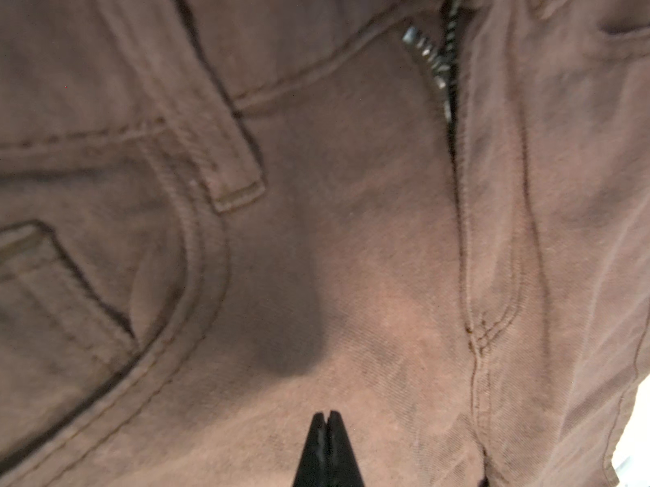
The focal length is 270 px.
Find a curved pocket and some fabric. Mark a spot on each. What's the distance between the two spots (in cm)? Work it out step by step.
Curved pocket: at (35, 345), depth ≈ 6.8 cm
Fabric: at (230, 254), depth ≈ 8.1 cm
Gap across the image ≈ 4.9 cm
Depth gap = 8.1 - 6.8 = 1.3 cm
Total distance = √(gap across the image² + depth gap²) = √(4.9² + 1.3²) = 5.1 cm
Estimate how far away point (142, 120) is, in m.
0.064
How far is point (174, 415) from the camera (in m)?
0.083
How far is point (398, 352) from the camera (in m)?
0.122
